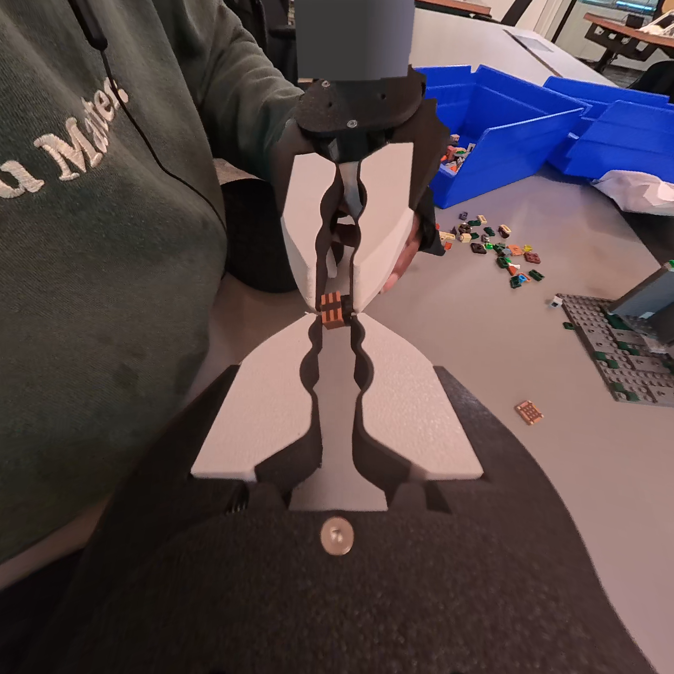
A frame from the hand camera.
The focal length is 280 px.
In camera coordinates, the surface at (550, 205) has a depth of 0.446 metres.
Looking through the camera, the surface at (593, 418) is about 0.233 metres away.
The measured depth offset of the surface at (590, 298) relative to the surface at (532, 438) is 0.101 metres.
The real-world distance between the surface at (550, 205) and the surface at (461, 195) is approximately 0.168 metres.
